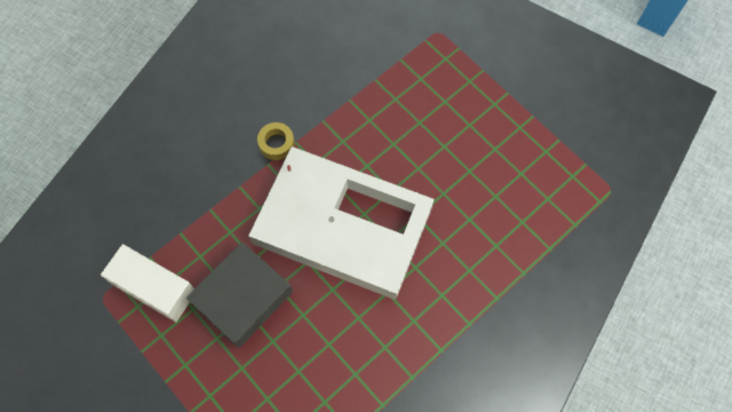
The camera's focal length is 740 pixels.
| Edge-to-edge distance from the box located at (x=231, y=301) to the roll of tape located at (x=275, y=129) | 144 mm |
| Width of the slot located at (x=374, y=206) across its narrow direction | 49 mm |
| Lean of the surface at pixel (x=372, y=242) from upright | 90° |
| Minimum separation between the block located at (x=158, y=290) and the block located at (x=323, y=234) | 101 mm |
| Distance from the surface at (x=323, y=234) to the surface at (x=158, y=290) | 231 mm |
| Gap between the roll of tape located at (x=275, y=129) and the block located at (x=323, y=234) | 7 mm |
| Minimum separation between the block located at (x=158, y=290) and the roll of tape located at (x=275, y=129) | 221 mm |
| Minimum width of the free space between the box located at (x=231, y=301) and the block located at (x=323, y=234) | 12 mm |
